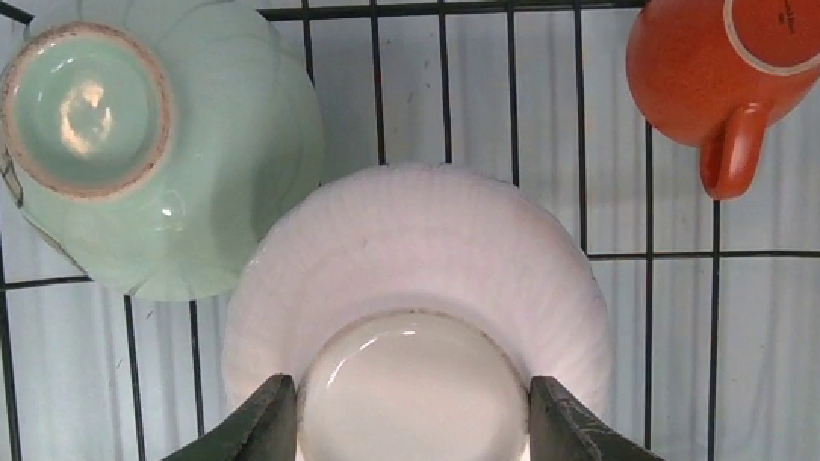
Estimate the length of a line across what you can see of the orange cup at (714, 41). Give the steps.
True span ≈ 6.4 cm
Edges: (650, 0), (802, 99)
Span in pixels = √((802 - 650)² + (99 - 0)²) = 181 px
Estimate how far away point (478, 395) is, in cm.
14.0
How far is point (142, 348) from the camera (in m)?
0.286
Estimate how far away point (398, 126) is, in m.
0.273
